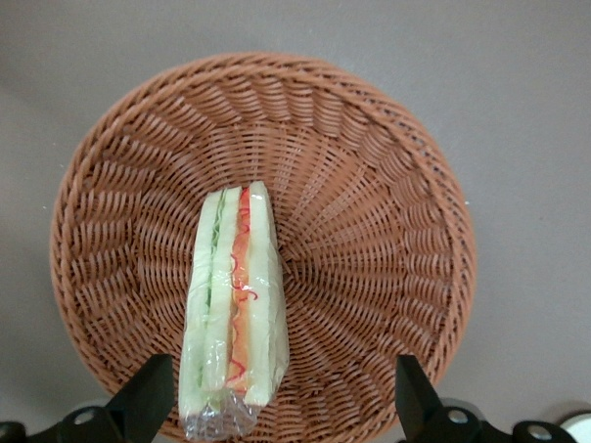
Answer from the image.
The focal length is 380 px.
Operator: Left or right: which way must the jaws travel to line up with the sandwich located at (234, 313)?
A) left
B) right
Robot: A) left
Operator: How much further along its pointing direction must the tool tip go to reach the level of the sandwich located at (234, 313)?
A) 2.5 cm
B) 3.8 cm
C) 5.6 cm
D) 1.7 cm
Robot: C) 5.6 cm
